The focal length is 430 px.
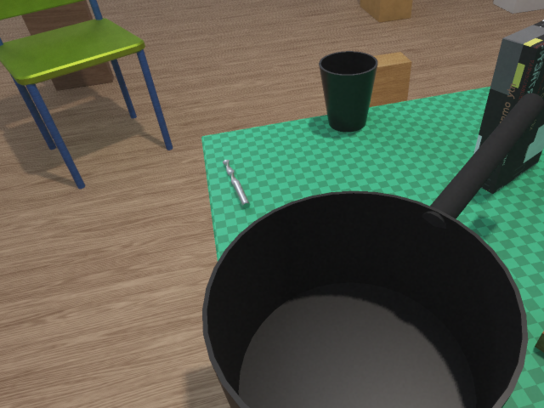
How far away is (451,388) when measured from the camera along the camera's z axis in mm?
326

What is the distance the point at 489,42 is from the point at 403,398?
2.679 m

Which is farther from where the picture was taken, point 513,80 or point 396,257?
point 513,80

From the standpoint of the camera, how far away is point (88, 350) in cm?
117.6

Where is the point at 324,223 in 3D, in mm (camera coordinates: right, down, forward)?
(45, 16, 364)

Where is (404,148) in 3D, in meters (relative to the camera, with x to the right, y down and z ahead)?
(0.183, -0.077, 0.582)

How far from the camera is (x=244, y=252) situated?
0.331 meters

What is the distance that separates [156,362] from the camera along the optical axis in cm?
112.5

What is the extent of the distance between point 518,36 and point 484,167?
0.538 feet

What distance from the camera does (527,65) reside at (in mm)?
394

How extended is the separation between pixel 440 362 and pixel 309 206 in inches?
6.60

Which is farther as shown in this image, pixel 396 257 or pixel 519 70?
pixel 519 70

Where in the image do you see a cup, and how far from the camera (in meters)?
(348, 88), 0.572 meters

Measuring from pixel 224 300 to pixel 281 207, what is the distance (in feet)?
0.271

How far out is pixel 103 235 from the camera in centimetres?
151.3

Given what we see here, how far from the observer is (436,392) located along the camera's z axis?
325 mm

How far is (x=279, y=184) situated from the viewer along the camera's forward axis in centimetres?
54.9

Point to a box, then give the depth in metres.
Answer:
(524,72), 0.399 metres
